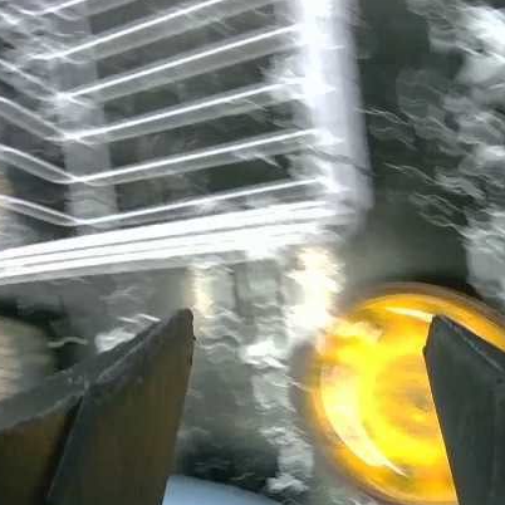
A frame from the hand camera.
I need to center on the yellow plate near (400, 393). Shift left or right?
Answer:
right
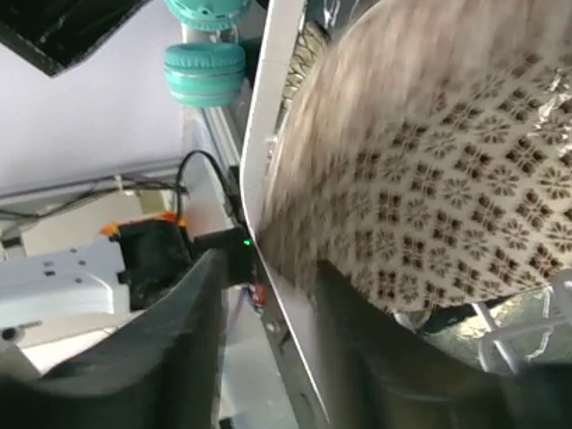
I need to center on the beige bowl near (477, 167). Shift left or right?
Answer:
right
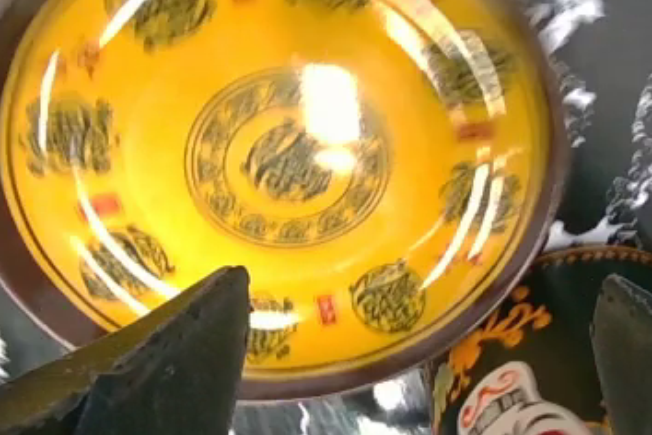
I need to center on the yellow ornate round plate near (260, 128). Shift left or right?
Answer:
left
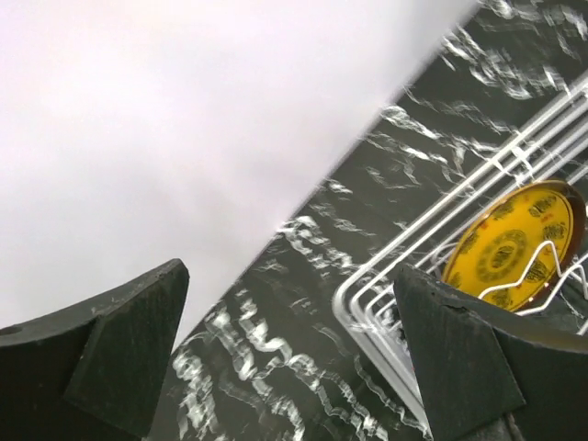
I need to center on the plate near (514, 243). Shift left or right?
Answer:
right
